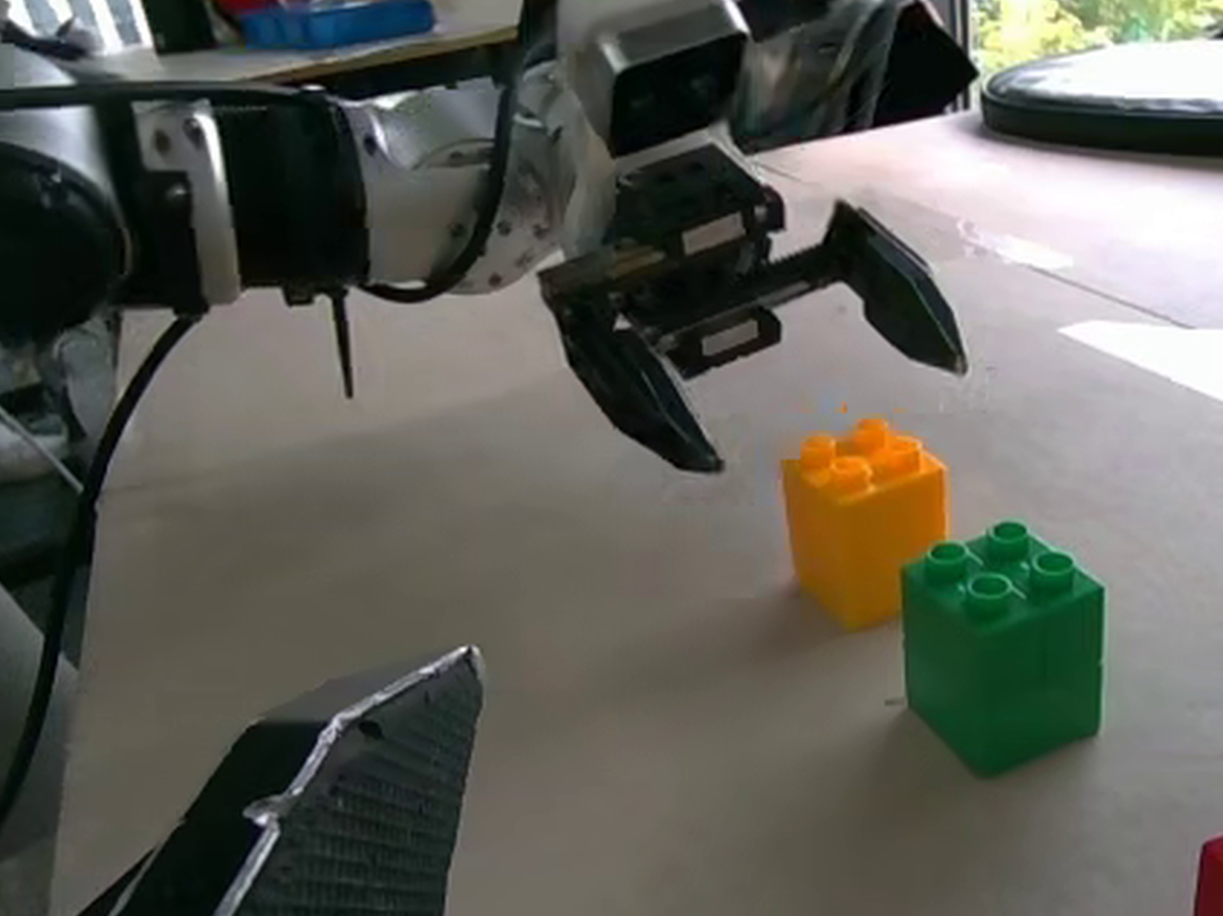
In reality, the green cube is 42 mm wide.
